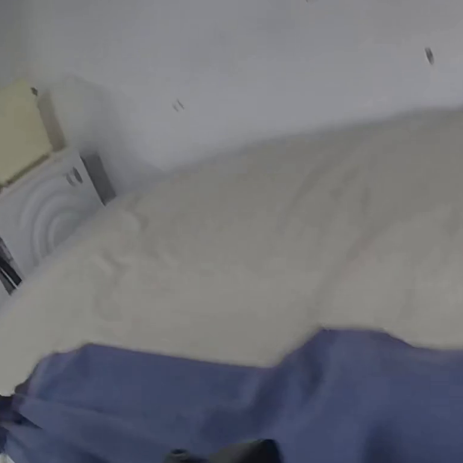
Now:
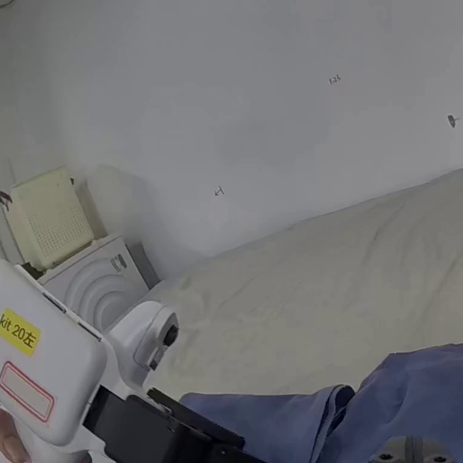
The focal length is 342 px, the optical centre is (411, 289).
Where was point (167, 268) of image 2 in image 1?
[123, 180]
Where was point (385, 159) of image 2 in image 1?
[352, 87]
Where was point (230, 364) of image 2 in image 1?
[143, 312]
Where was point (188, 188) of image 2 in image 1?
[147, 101]
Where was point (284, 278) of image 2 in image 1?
[215, 214]
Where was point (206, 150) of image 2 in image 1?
[168, 62]
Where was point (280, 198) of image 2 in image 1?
[239, 117]
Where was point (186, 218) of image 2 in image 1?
[143, 132]
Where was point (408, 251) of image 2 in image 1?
[337, 203]
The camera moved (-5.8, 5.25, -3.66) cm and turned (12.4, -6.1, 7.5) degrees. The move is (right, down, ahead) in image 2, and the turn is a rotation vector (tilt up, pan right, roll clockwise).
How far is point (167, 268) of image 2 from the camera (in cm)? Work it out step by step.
In image 1: (123, 180)
Lens distortion: too large to triangulate
Depth by eye: about 145.6 cm
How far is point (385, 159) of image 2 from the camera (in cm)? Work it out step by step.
In image 1: (352, 87)
Lens distortion: too large to triangulate
Depth by eye: about 115.4 cm
